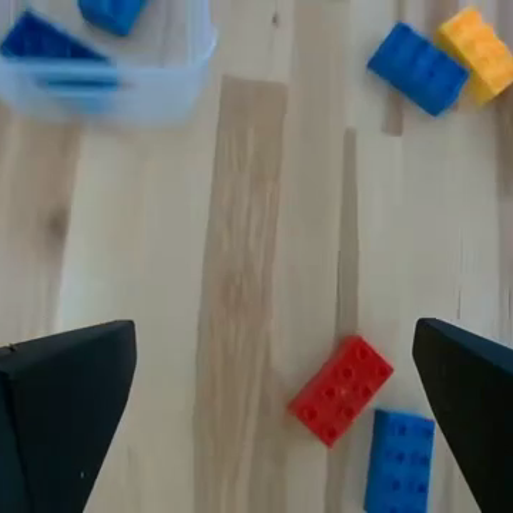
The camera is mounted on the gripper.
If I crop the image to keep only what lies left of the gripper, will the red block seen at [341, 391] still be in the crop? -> no
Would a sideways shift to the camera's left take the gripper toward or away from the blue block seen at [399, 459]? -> away from
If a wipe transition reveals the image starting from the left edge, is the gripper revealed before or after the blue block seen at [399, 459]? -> before
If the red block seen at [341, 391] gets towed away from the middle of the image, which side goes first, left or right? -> right
